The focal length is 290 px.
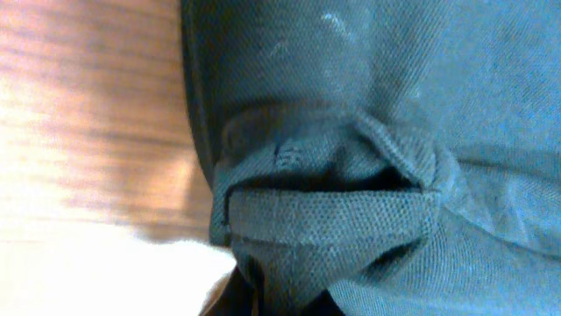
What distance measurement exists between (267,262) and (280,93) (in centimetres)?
4.4

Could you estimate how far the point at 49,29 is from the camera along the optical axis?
6.8cm

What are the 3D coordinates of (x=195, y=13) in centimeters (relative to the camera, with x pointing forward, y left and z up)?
(7.1, 2.2, 3.7)

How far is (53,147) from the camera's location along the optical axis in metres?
0.077

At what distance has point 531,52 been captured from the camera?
0.096 metres

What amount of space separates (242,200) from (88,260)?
0.190ft

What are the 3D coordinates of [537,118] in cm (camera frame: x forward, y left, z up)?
(10.7, -9.8, 1.6)

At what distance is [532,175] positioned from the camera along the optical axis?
0.115m

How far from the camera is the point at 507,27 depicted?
0.091 m

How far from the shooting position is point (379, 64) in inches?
3.33

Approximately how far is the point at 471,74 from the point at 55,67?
0.123 metres

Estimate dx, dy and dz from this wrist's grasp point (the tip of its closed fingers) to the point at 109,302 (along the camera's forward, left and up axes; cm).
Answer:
(0.2, 5.9, -1.6)

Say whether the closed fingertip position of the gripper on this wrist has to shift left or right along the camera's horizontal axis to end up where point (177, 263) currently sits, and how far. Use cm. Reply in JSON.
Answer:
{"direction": "left", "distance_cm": 3.4}

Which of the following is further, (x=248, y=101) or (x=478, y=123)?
(x=478, y=123)

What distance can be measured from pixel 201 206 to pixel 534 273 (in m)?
0.146

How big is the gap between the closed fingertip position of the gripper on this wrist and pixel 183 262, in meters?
0.033

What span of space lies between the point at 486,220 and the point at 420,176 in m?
0.051

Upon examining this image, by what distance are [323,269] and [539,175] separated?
10.7cm

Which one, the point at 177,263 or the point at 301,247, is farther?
the point at 177,263

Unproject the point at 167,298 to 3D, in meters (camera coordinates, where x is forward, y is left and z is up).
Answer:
(0.101, 0.041, -0.050)

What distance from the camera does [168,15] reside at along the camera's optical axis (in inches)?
2.80

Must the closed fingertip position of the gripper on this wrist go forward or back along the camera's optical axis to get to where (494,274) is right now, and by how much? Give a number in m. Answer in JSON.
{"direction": "forward", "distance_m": 0.019}

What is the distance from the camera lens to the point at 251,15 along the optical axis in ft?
0.235

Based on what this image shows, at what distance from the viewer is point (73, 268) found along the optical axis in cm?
9.0

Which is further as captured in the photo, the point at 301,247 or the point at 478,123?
the point at 478,123
